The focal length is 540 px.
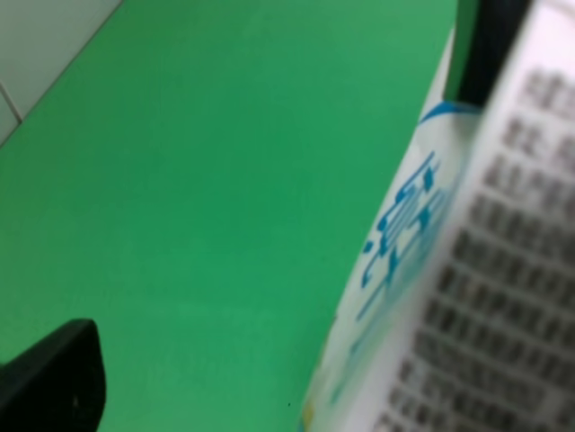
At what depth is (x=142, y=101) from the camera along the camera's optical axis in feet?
1.375

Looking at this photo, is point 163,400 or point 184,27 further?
point 184,27

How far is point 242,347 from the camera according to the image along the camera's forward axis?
33.1 cm

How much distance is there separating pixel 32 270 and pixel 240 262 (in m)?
0.133

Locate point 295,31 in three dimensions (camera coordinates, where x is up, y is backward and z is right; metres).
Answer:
(0.158, -0.461, 0.002)

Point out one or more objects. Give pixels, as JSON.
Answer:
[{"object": "carton", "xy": [467, 271]}]

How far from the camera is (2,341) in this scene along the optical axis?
1.071 ft

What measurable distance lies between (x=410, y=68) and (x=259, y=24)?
13.0cm

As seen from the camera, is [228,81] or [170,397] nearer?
[170,397]

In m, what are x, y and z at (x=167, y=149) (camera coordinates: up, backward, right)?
(0.051, -0.400, -0.091)

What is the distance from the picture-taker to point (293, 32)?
1.509 ft

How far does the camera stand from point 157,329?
335 millimetres

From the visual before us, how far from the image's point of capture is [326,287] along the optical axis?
0.343 meters

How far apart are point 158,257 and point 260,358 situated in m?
0.095

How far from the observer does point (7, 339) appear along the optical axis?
1.075ft

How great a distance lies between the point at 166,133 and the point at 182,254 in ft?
0.334

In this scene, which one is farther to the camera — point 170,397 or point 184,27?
point 184,27

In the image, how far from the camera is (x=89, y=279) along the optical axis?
1.151 feet
